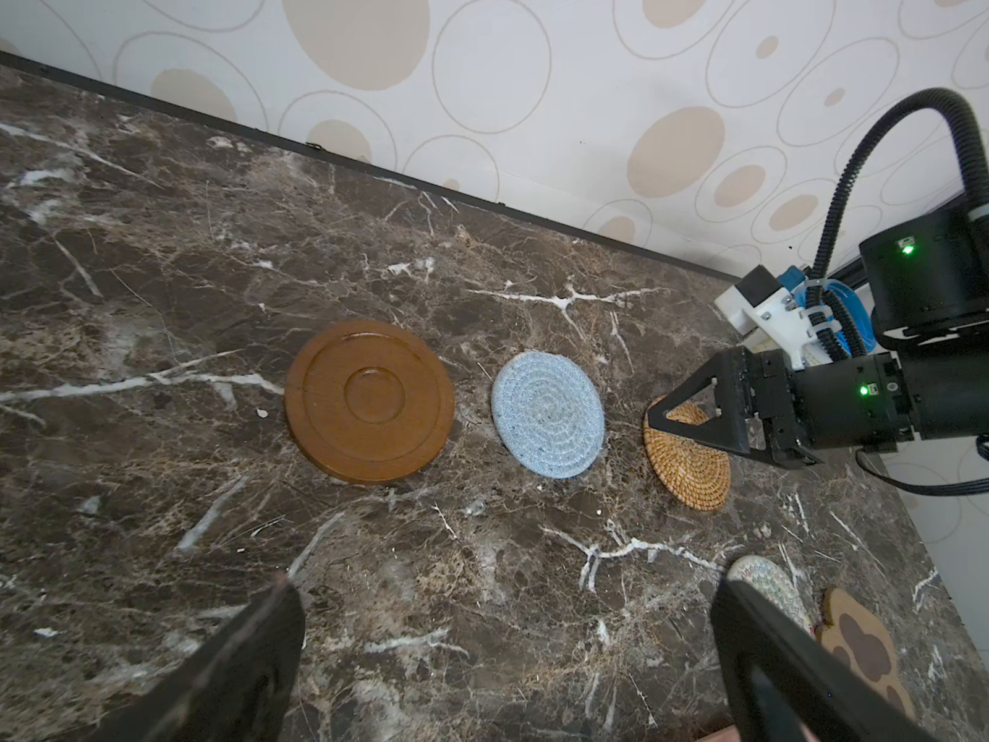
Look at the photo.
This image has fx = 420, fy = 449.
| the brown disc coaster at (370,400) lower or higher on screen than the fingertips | Higher |
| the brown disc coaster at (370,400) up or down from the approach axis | Down |
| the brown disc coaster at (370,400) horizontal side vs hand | Left |
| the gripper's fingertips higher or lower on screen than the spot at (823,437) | Lower |
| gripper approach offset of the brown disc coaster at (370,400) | 18 centimeters |
